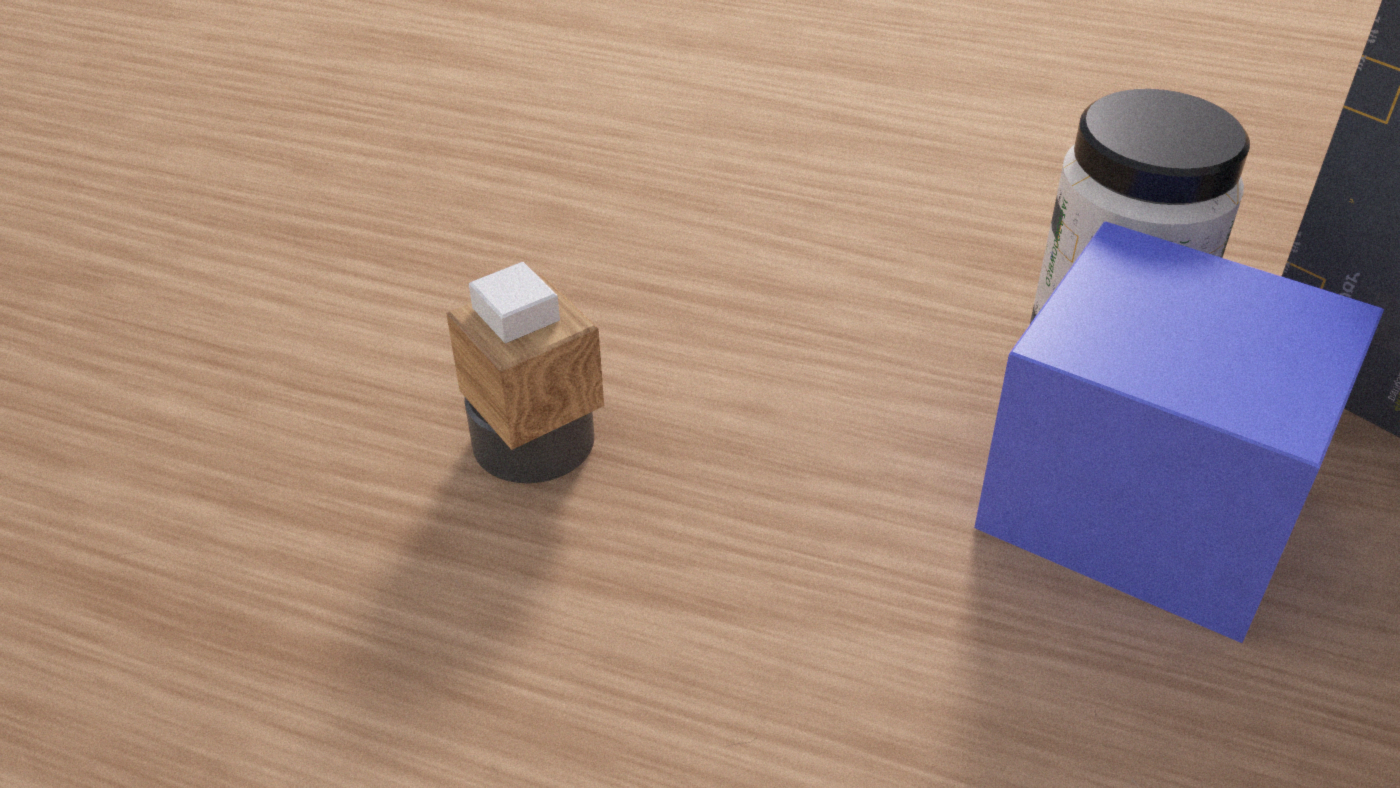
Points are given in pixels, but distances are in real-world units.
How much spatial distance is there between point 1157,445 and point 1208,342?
4.1 centimetres

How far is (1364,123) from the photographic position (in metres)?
0.45

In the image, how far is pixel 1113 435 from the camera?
0.41 m

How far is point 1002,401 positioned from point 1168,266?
78 mm

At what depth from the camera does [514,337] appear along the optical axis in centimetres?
44.0

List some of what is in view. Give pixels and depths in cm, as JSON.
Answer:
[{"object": "box", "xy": [1170, 423], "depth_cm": 39.1}]

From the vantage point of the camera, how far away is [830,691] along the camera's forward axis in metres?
0.41

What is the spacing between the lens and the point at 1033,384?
41.1 centimetres

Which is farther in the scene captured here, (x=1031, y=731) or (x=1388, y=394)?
(x=1388, y=394)

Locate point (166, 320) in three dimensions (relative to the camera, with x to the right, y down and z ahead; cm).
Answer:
(-22.7, -3.1, 55.6)

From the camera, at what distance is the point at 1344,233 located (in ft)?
1.56

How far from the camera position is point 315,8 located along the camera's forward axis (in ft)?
2.54

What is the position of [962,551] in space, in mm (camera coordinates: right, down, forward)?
(92, 55, 457)

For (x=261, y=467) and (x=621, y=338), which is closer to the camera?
(x=261, y=467)

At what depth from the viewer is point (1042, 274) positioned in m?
0.52

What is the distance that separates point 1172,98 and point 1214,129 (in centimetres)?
2.4

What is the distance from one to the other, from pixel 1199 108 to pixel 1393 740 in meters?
0.23

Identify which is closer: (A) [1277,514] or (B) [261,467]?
(A) [1277,514]
